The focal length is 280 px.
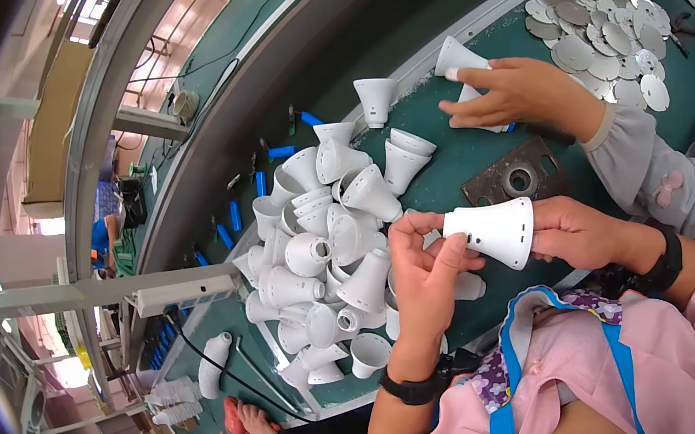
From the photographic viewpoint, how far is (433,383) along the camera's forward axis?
9.81 inches

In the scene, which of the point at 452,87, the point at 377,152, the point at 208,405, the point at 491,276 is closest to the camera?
the point at 491,276

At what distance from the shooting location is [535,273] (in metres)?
0.310

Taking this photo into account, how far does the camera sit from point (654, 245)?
13.2cm

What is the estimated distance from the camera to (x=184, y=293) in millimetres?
459

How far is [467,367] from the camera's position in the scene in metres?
0.240

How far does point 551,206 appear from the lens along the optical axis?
18.1 centimetres

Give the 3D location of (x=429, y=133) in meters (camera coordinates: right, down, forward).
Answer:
(0.116, -0.124, 0.386)

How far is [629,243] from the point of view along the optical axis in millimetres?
144

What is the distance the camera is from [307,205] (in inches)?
16.53

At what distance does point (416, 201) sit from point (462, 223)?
0.175 meters

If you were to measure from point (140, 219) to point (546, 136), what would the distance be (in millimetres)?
1385

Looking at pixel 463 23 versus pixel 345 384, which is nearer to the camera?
pixel 463 23

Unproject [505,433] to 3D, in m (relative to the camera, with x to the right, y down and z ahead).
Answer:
(0.109, 0.162, 0.137)

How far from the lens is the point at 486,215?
21.3cm

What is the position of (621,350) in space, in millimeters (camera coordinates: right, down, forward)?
(181, 93, 106)

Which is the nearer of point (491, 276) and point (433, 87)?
point (491, 276)

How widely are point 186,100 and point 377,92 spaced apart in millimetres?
647

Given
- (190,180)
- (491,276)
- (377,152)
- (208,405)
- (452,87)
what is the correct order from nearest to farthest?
(491,276) < (452,87) < (377,152) < (190,180) < (208,405)

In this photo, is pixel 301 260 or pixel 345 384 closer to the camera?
pixel 301 260

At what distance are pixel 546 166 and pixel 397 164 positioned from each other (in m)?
0.200

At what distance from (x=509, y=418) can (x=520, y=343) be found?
0.266 ft

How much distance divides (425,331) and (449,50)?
345mm
